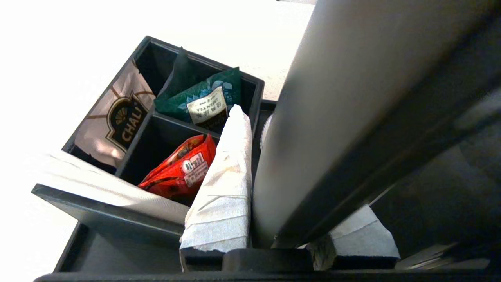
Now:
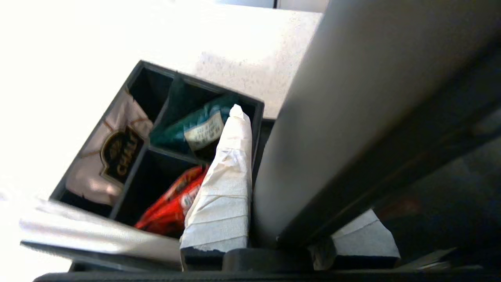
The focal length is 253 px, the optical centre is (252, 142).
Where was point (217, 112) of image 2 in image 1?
[218, 86]
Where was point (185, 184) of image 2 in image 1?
[186, 151]
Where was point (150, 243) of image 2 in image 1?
[152, 202]
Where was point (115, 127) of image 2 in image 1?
[121, 94]
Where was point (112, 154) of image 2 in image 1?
[118, 121]
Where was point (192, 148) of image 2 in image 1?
[194, 121]
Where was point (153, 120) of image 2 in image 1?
[157, 92]
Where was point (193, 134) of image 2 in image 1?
[196, 106]
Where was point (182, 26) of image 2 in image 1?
[186, 11]
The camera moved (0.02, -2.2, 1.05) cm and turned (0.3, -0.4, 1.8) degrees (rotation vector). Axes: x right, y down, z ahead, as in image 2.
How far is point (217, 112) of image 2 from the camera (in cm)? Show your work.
In image 1: (218, 86)
Lens distortion: small
Corrected for the turn = (218, 86) rotated by (-0.3, 0.4, -1.8) degrees = (218, 89)
Parallax in y = 89 - 112 = -23 px
Pixels from centre = 89 - 142 = -53 px
Depth = (focal length × move down - pixels from centre × move ahead) / parallax = (253 × (-2.2) - (-53) × 1.05) / (-23) = (-556.6 - (-55.65)) / (-23) = -500.95 / (-23) = 21.8 cm
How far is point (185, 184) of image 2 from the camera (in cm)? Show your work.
In image 1: (186, 151)
Lens distortion: small
Corrected for the turn = (186, 151) rotated by (-0.3, 0.4, -1.8) degrees = (188, 154)
Parallax in y = 154 - 184 = -30 px
Pixels from centre = 154 - 142 = 12 px
Depth = (focal length × move down - pixels from centre × move ahead) / parallax = (253 × (-2.2) - 12 × 1.05) / (-30) = (-556.6 - 12.6) / (-30) = -569.2 / (-30) = 19.0 cm
